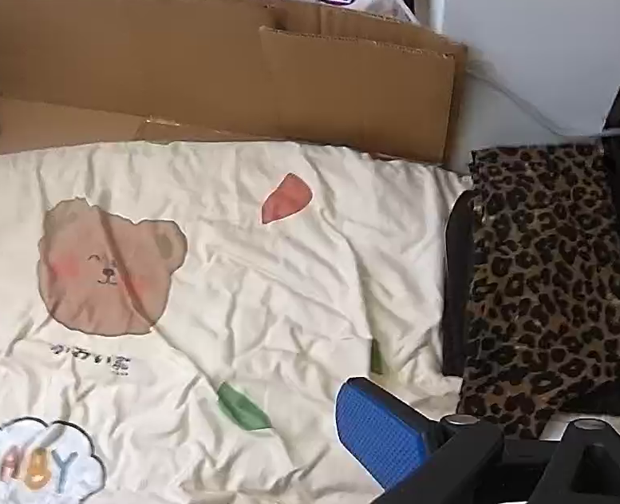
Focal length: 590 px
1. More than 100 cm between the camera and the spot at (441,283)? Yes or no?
No.
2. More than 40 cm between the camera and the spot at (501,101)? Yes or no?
Yes.
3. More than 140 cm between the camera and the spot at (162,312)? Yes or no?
No.
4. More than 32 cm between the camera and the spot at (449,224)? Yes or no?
Yes.
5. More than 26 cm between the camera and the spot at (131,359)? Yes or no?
Yes.
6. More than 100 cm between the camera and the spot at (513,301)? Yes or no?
No.
